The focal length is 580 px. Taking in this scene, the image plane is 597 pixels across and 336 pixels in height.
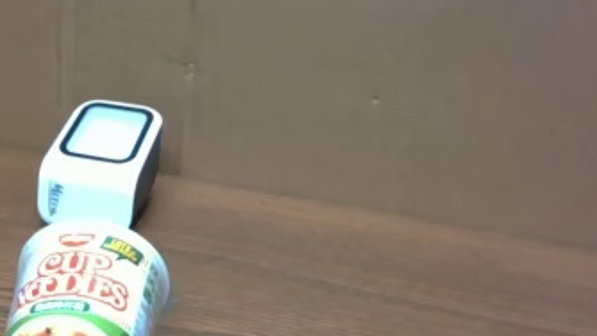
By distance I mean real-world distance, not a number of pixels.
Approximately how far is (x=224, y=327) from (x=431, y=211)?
31.3 centimetres

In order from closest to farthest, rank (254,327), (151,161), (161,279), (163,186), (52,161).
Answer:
(161,279) → (254,327) → (52,161) → (151,161) → (163,186)

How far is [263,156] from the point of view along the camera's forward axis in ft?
2.110

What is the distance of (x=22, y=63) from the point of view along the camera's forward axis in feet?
2.053

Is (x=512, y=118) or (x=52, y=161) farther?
(x=512, y=118)

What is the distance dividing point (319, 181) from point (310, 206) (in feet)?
0.105

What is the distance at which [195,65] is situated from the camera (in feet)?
2.013

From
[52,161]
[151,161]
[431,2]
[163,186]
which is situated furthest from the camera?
[163,186]

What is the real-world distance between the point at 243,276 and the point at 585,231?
1.216ft

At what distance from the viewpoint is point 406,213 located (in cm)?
65.2

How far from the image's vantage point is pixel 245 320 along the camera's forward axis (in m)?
0.422

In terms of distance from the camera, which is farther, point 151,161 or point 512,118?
point 512,118

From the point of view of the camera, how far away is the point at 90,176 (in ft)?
1.583

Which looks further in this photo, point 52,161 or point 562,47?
point 562,47

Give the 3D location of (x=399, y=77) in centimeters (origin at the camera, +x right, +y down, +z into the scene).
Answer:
(9.6, -8.8, 60.5)

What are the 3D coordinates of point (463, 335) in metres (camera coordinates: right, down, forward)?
(0.122, 0.126, 0.458)

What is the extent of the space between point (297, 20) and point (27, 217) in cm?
32.5

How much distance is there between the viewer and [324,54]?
1.971 feet

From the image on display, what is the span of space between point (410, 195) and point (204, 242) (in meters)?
0.239

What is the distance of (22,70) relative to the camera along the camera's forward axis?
62.8 centimetres

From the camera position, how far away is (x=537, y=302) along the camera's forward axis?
0.522 m

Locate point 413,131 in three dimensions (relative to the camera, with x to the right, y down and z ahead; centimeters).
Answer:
(11.3, -3.6, 62.1)

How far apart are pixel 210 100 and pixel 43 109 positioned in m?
0.201
